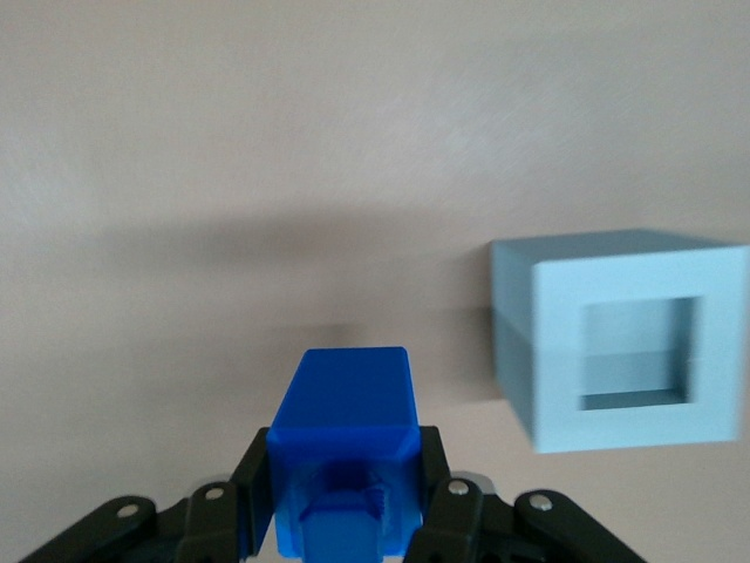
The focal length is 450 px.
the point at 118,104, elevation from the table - 0 centimetres
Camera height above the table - 27 centimetres
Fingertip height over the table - 13 centimetres
